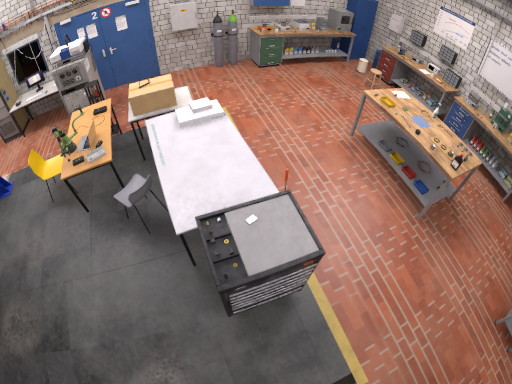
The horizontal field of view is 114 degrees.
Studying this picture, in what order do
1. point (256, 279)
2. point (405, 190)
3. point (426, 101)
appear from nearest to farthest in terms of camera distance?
point (256, 279), point (405, 190), point (426, 101)

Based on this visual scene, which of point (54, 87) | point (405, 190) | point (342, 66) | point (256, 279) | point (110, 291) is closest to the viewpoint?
point (256, 279)

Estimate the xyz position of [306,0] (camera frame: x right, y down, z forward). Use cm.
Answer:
(127.6, -483.8, 516.8)

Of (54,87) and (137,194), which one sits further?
(54,87)

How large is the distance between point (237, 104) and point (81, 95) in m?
3.00

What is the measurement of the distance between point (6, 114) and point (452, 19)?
33.296ft

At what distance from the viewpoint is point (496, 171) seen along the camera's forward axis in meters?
3.59

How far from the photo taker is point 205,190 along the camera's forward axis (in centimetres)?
235.5

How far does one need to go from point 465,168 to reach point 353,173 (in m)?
1.66

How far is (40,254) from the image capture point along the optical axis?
256.9cm

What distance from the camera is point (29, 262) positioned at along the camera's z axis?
8.104ft

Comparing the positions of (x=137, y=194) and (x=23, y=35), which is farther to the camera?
(x=23, y=35)

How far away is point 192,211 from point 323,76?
196.74 inches

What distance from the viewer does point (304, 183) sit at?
3475mm

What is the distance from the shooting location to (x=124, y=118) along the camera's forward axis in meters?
4.37

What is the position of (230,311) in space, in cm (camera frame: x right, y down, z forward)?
(-22.4, 104.8, 208.6)

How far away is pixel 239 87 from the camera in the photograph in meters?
5.07

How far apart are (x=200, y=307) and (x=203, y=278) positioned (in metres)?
0.32

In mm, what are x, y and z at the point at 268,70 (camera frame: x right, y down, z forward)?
(297, -2885, 5648)

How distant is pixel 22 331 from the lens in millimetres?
1889

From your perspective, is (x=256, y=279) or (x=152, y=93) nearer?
(x=256, y=279)

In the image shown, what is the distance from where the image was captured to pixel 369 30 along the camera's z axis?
19.318ft

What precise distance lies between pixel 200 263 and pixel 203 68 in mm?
4854
